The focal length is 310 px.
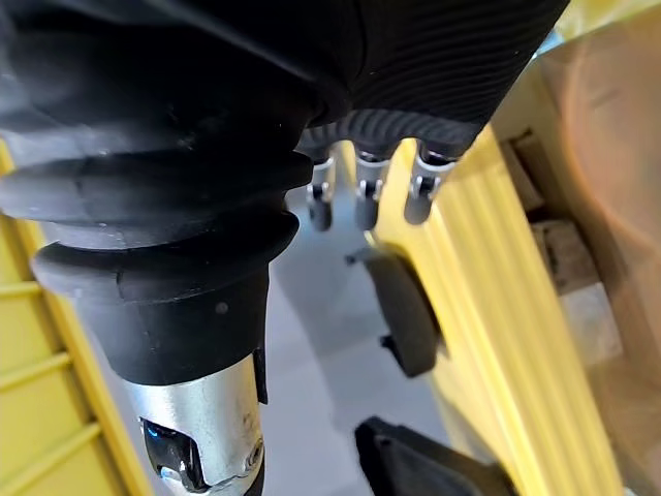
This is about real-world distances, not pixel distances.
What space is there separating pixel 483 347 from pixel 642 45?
45.4 cm

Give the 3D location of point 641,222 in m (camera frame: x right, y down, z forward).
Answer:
(0.398, -0.047, 0.382)

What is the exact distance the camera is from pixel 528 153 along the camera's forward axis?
1.252 feet

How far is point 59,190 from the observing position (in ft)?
0.17

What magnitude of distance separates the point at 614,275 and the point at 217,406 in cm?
49.2

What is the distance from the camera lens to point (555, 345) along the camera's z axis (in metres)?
0.23

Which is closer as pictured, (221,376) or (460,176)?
(221,376)

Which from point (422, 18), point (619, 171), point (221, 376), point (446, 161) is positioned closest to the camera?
point (422, 18)

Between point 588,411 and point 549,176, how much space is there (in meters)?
0.28

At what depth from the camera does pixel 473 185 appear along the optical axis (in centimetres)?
21.9

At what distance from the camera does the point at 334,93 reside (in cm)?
6.7

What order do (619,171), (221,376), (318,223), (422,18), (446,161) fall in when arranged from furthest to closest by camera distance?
(619,171)
(318,223)
(446,161)
(221,376)
(422,18)

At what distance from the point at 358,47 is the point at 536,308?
0.766ft

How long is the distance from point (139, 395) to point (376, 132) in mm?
107

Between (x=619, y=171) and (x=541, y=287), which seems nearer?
(x=541, y=287)

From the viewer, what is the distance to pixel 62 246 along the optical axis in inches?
2.53

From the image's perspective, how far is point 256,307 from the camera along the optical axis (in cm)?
9.2

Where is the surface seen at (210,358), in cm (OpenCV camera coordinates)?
(-3.1, 2.7, 8.7)

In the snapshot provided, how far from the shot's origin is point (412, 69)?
77mm

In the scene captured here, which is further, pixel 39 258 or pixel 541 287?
pixel 541 287

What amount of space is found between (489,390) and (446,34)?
254mm

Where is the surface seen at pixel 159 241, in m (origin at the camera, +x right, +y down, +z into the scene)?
(-0.033, -0.004, 0.062)

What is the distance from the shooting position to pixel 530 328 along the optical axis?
22.6cm
